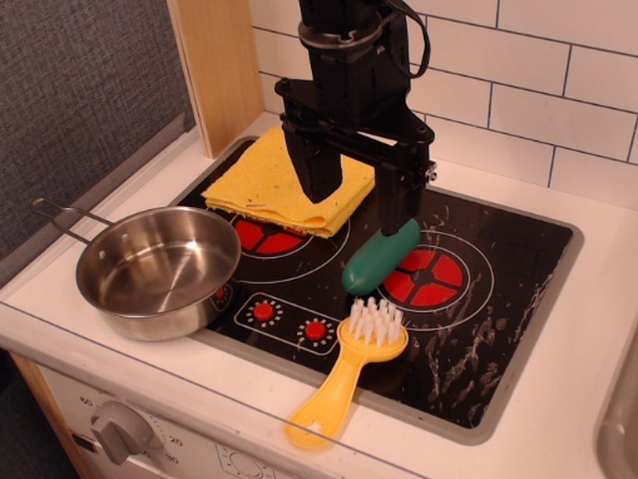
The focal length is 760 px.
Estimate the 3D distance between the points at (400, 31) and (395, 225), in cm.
9.8
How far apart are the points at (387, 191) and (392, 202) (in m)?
0.007
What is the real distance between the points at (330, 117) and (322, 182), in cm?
6.1
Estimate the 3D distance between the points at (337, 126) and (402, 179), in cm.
4.3
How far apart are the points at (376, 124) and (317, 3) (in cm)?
6.4
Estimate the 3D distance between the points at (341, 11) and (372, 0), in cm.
1.6
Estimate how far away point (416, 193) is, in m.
0.417
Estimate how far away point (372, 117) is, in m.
0.386
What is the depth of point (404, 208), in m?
0.417
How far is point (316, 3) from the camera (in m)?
0.346
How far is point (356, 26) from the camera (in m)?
0.349
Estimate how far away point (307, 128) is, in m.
0.416
